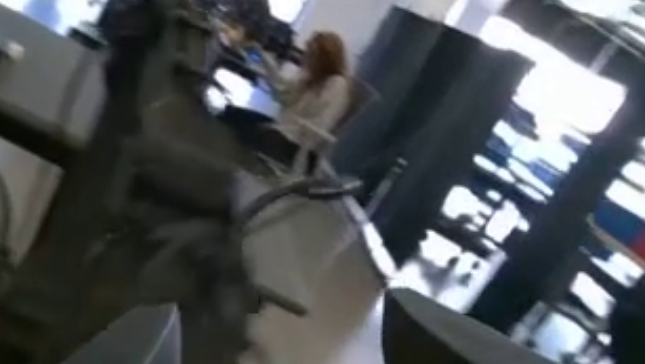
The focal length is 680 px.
Please tell me the depth of the point at (643, 247) as seen from the camera.
Answer: about 3.95 m
How far do you reckon the point at (53, 158) is from the point at (488, 173)?
Answer: about 3.68 m
How far is the point at (643, 247) to the point at (412, 72)?
Answer: about 1.84 m
